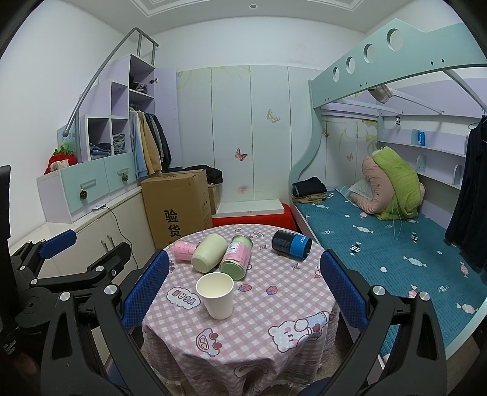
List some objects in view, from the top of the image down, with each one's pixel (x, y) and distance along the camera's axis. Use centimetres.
- tan jacket: [152, 158]; 144.3 cm
- black garment: [167, 160]; 174.9 cm
- black garment: [214, 175]; 177.0 cm
- black garment: [313, 185]; 175.7 cm
- pink pillow: [382, 189]; 122.8 cm
- brown cardboard box: [214, 190]; 178.2 cm
- brown cardboard box: [177, 204]; 129.7 cm
- black and blue can: [298, 245]; 50.9 cm
- pink can: [182, 251]; 53.3 cm
- pink and green can: [235, 261]; 45.1 cm
- white paper cup: [215, 289]; 35.9 cm

